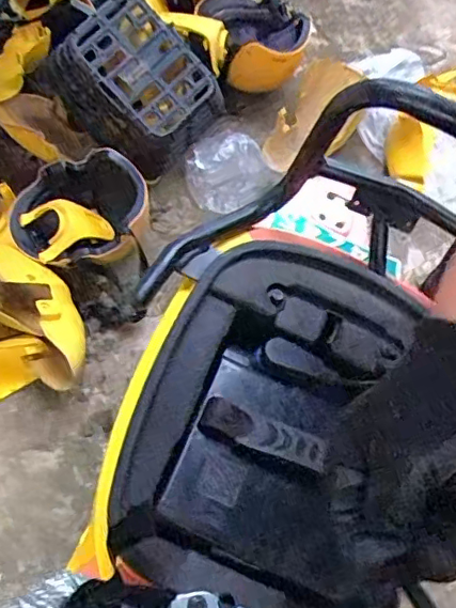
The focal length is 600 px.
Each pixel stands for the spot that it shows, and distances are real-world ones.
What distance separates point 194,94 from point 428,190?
21.88 inches

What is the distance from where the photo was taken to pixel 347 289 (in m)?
0.53

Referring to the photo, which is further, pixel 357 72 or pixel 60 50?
pixel 357 72

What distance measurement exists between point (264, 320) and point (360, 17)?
4.441 ft

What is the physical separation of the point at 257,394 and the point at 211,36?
103.7 centimetres

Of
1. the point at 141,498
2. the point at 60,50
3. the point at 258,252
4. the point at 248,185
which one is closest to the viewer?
the point at 141,498

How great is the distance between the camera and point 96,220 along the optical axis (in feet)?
3.98

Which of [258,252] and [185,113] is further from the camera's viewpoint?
[185,113]

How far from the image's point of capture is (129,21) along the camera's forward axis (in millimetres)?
1191

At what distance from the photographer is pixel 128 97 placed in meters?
1.17

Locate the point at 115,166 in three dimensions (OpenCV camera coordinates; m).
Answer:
(-0.225, -0.276, 1.199)

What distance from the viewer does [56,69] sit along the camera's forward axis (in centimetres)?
116.1

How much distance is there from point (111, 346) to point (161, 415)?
2.314ft

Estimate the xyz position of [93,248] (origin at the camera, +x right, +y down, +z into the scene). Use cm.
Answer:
(-25.2, -10.4, 111.2)

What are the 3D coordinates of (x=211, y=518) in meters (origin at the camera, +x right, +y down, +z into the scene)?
(-0.012, 0.165, 0.455)

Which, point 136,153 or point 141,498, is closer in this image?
point 141,498

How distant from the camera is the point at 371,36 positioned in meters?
1.58

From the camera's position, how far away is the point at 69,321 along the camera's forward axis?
107.3 centimetres

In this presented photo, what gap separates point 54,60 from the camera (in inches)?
44.92

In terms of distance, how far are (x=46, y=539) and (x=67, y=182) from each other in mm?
666

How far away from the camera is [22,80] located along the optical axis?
1134mm

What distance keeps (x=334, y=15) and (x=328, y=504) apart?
1.44 m

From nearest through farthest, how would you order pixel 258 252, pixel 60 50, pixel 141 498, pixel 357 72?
pixel 141 498
pixel 258 252
pixel 60 50
pixel 357 72
